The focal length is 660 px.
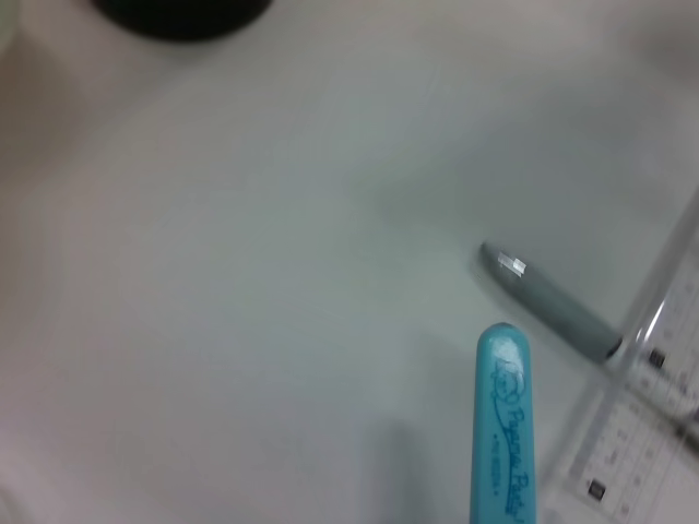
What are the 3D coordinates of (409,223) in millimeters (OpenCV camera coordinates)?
(24, -15, 241)

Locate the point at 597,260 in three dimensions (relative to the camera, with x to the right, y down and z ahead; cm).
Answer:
(9.4, -0.2, 24.5)

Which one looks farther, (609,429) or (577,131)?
(577,131)

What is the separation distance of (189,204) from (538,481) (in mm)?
152

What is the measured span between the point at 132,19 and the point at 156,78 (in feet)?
0.07

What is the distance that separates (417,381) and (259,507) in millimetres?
66

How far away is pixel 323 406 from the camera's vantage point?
0.22 metres

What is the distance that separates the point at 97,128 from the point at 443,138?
0.12 metres

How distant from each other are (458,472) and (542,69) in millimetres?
155

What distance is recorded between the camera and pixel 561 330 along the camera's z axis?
0.767ft

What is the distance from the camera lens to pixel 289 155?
0.793 feet

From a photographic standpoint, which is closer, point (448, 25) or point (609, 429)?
point (609, 429)

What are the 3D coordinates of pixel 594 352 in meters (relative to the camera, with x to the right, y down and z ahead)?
(0.087, 0.030, 0.231)

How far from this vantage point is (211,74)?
0.24 meters

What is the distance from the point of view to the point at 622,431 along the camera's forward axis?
8.90 inches

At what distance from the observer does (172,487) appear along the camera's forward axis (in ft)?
0.69

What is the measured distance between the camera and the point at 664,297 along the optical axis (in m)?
0.24

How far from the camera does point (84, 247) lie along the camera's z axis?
22.6 cm

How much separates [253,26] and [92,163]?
7.8 centimetres

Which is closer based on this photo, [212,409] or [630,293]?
[212,409]

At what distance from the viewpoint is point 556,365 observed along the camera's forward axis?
0.23m
